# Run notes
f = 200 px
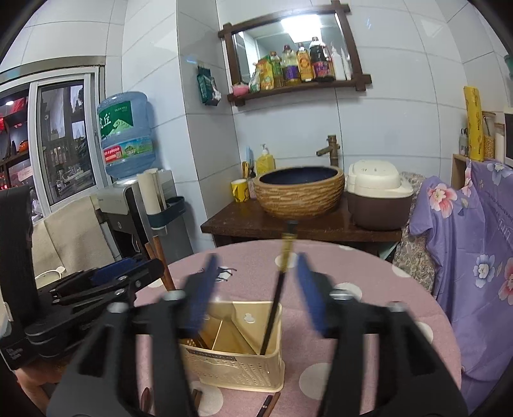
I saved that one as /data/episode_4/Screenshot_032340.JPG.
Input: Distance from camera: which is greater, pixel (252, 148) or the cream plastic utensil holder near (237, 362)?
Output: Pixel (252, 148).
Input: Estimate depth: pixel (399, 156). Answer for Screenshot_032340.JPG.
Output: 31.4 inches.
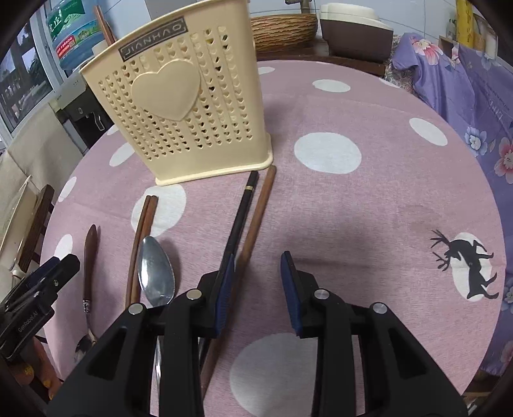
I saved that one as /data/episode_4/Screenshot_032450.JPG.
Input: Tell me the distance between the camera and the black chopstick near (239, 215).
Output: 6.1 inches.
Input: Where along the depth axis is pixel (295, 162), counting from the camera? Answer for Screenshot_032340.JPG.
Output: 40.7 inches.
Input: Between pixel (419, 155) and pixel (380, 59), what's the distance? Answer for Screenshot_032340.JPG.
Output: 21.2 inches.
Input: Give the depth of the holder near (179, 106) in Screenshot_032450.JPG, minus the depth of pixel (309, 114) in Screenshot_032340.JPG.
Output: -30.8 inches.
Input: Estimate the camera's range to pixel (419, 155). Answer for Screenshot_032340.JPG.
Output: 29.3 inches.
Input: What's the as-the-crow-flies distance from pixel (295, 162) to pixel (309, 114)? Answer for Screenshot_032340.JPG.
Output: 10.6 inches.
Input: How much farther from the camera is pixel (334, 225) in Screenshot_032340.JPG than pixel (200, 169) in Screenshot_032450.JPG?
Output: 17.7 inches.
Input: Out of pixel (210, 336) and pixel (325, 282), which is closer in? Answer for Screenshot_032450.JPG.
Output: Pixel (210, 336).
